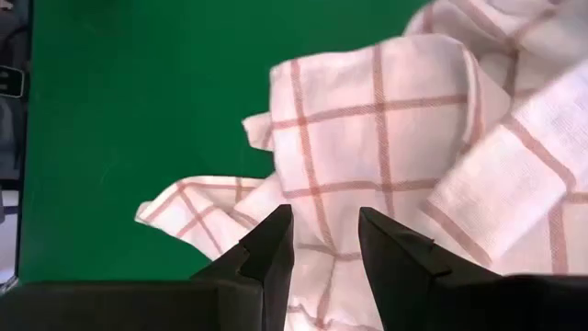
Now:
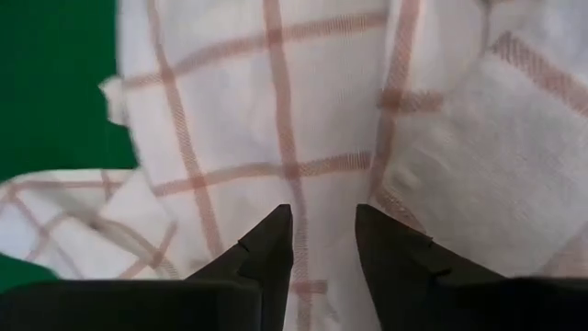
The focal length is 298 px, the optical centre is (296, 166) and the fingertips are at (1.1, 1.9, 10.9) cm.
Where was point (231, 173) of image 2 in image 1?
[340, 186]
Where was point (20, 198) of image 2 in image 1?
[186, 192]
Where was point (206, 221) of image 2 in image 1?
[320, 218]
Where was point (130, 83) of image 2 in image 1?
[276, 124]
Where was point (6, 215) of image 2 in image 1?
[174, 204]
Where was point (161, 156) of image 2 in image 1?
[292, 172]
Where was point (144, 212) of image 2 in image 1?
[267, 209]
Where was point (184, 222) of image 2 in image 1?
[302, 218]
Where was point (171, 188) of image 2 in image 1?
[297, 194]
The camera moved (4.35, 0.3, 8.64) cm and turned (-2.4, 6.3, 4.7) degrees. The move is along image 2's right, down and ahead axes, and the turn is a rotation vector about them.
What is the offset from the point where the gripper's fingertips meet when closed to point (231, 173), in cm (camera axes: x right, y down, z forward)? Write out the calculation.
Match in image 1: (340, 186)
Lens distortion: small
Corrected for the turn = (340, 186) rotated by (2.4, -6.3, -4.7) degrees = (308, 171)
Parallax in x = 308 - 231 = 77 px
Pixels from centre = 308 - 296 = 12 px
Depth = (focal length * move right - pixels from centre * move ahead) / parallax = (298 * 4.35 - 12 * 8.64) / 77 = (1296.3 - 103.68) / 77 = 1192.62 / 77 = 15.5 cm
Right of the camera = (x - centre x) * depth / focal length = (231 - 296) * 15.5 / 298 = -3.4 cm
Down from the camera = (y - centre y) * depth / focal length = (173 - 166) * 15.5 / 298 = 0.4 cm
Offset = (right, down, depth) - fingertips = (-3.4, 0.4, 15.5) - (1.1, 1.9, 10.9) = (-4.5, -1.5, 4.6) cm
Would closing now pinch that exact spot? no
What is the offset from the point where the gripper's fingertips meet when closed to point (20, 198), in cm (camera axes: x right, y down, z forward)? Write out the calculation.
Match in image 1: (186, 192)
Lens distortion: small
Corrected for the turn = (186, 192) rotated by (2.4, -6.3, -4.7) degrees = (150, 191)
Parallax in x = 150 - 20 = 130 px
Pixels from centre = 150 - 296 = -146 px
Depth = (focal length * move right - pixels from centre * move ahead) / parallax = (298 * 4.35 - (-146) * 8.64) / 130 = (1296.3 - (-1261.44)) / 130 = 2557.74 / 130 = 19.7 cm
Right of the camera ≈ -18.5 cm
Down from the camera ≈ 2.1 cm
Offset = (right, down, depth) - fingertips = (-18.5, 2.1, 19.7) - (1.1, 1.9, 10.9) = (-19.6, 0.2, 8.8) cm
Would closing now pinch that exact spot? no
